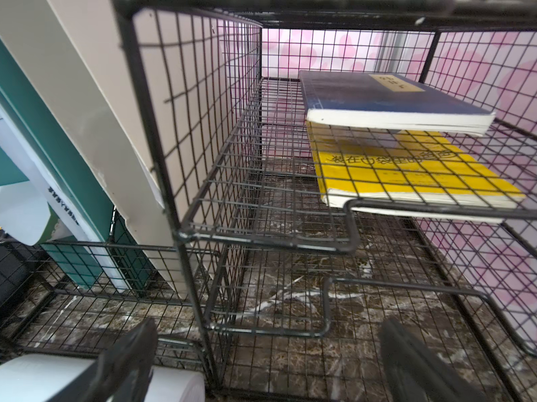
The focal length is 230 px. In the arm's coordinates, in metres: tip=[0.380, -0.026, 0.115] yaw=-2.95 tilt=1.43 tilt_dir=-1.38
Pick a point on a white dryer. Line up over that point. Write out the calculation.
White dryer: at (25, 376)
Going straight down, the gripper lands: below the picture
Offset right in the picture: about -0.131 m
Offset up in the picture: about -0.001 m
Picture right, in the arm's axes = (cos(yaw), sin(yaw)) = (cos(-2.95), sin(-2.95)) = (-0.982, -0.190)
Picture up, in the arm's axes = (-sin(yaw), cos(yaw)) = (0.190, -0.982)
Move = offset right * picture right + offset up * picture up = -0.131 * (-0.982, -0.190) + (-0.001) * (0.190, -0.982) = (0.128, 0.026) m
Goal = tip + move = (0.380, -0.026) + (0.128, 0.026) = (0.508, 0.000) m
Length of the move = sqrt(0.128^2 + 0.026^2) = 0.131 m
Lined up before moving (within 0.02 m)? 0.131 >= 0.02, so no
